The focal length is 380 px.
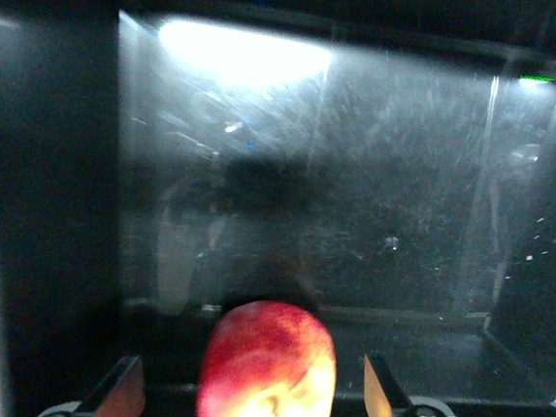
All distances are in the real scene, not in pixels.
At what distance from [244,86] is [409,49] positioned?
87mm

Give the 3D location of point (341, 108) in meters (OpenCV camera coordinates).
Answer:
(0.033, -0.053, 0.199)

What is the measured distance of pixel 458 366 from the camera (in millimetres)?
247

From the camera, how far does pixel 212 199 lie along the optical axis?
20.8 cm

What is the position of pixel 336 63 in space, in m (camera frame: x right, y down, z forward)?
(0.030, -0.074, 0.193)

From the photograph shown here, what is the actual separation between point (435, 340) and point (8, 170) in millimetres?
246

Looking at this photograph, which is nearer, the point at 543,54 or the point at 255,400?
the point at 255,400

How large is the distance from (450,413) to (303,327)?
0.314 feet

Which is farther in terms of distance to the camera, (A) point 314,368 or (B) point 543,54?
(B) point 543,54

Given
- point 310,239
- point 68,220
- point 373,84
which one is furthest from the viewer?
point 310,239

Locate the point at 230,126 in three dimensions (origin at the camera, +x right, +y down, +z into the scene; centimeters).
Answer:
(-2.5, -4.3, 19.8)

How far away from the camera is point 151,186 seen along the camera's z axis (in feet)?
0.670

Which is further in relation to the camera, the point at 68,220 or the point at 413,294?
the point at 413,294

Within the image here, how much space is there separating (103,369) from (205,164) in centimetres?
12.9

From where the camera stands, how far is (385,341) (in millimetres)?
239

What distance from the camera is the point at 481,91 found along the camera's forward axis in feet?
0.659

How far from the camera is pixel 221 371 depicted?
17.1cm

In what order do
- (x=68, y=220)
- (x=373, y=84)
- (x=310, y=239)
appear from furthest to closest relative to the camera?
1. (x=310, y=239)
2. (x=373, y=84)
3. (x=68, y=220)

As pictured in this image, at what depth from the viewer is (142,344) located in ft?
0.751

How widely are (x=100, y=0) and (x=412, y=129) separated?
162 millimetres

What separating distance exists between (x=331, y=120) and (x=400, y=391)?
13.4cm

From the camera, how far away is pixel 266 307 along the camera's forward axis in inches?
7.96

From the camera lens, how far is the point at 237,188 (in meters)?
0.207
